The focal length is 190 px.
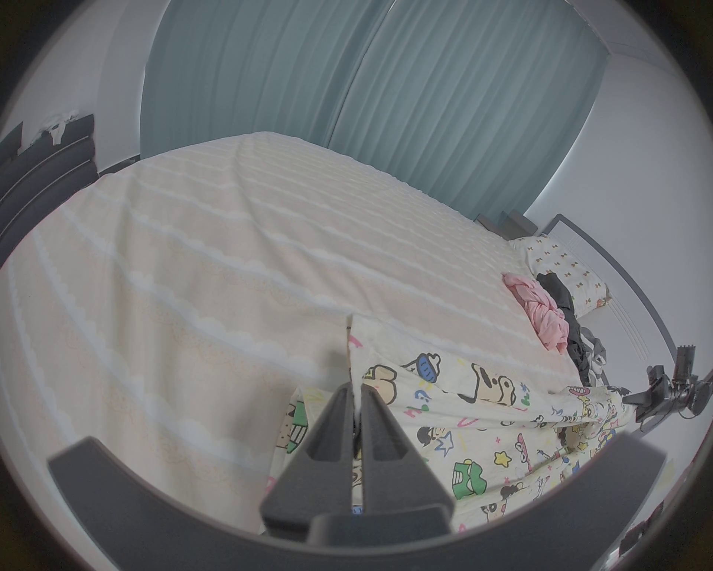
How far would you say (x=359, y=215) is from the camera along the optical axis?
40.1 cm

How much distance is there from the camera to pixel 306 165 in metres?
0.543

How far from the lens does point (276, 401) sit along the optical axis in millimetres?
120

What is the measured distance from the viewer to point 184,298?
0.447ft

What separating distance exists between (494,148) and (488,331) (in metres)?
1.444

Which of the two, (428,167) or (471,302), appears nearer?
(471,302)

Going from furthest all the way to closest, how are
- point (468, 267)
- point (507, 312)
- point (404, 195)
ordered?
1. point (404, 195)
2. point (468, 267)
3. point (507, 312)

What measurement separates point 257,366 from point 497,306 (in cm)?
46.6

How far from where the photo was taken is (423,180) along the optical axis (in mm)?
1193

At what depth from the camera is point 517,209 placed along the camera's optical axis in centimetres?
134.8

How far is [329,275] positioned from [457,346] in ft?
0.631

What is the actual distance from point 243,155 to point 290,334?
21.88 inches

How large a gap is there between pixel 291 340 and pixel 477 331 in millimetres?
282

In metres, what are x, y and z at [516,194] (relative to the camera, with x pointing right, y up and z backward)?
(1.381, 0.777, -1.255)

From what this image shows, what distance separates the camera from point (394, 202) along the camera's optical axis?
600mm

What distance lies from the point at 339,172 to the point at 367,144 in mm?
662

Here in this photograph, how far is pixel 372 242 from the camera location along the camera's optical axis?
0.338 m

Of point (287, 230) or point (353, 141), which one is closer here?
point (287, 230)

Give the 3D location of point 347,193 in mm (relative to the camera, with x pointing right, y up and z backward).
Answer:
(-22, 242, -478)

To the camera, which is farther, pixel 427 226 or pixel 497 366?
pixel 427 226

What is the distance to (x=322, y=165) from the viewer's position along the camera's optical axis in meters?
0.605

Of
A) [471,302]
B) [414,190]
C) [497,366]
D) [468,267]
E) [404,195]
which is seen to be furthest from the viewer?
[414,190]

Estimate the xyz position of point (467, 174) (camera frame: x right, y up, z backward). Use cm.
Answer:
(79.6, 78.8, -113.6)
